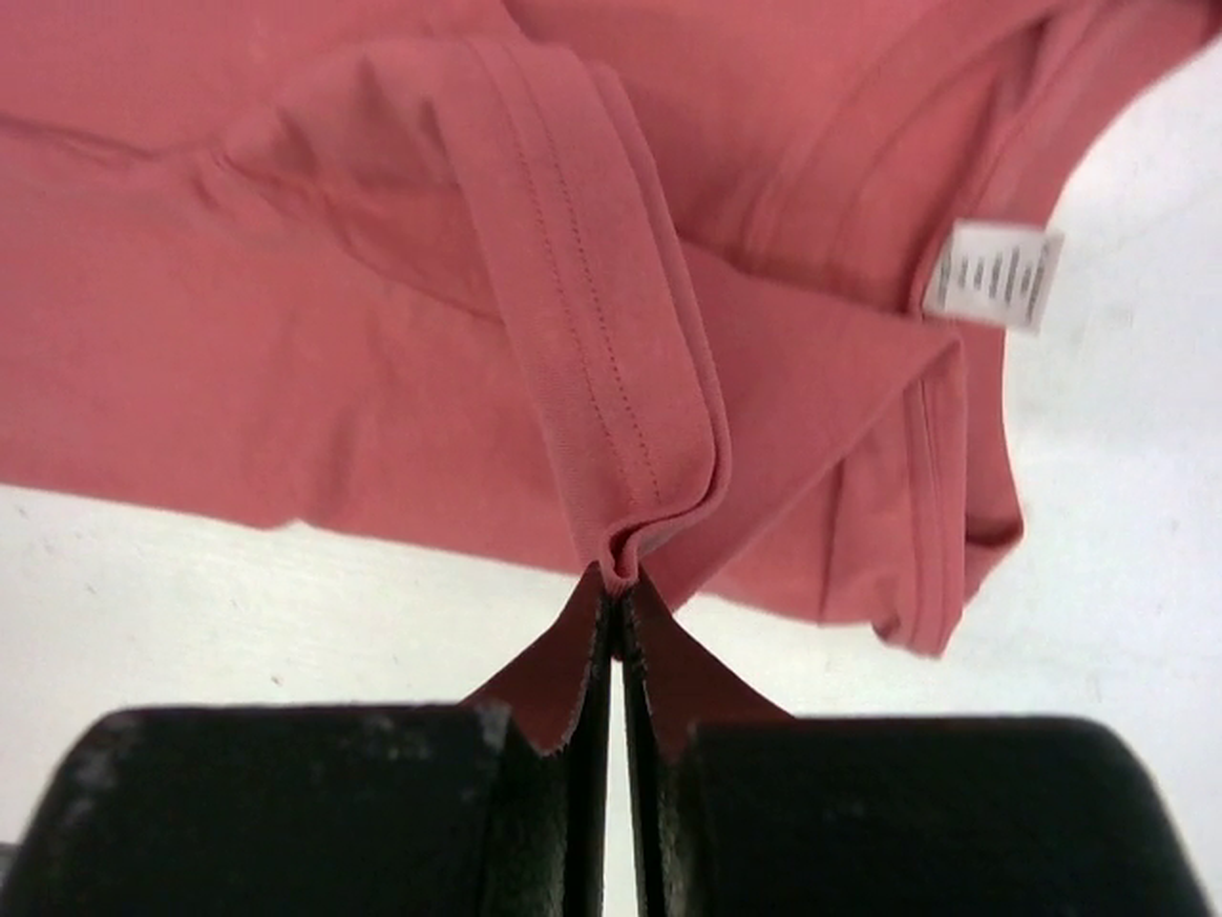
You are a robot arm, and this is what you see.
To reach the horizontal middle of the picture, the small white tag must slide left.
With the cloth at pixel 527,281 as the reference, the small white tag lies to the right in the picture.
